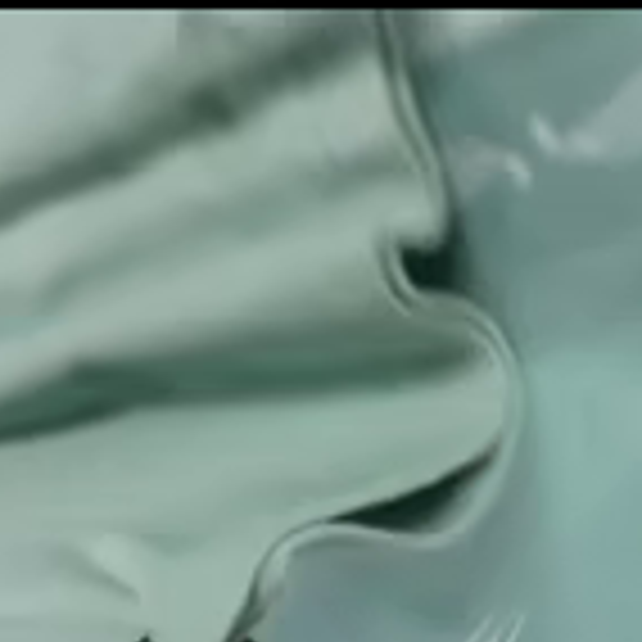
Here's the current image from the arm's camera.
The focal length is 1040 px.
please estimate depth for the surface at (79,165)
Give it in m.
Depth: 0.24 m.
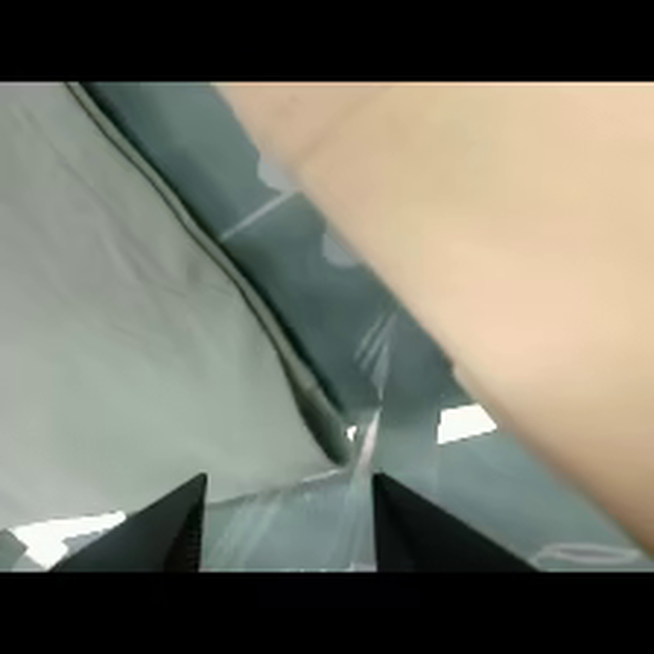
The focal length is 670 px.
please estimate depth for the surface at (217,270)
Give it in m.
Depth: 0.18 m.
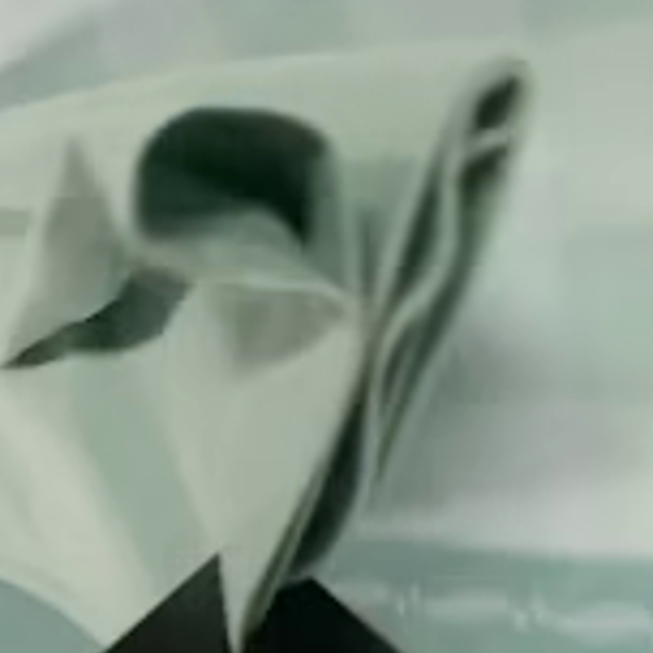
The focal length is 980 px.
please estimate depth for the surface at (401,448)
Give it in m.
Depth: 0.26 m.
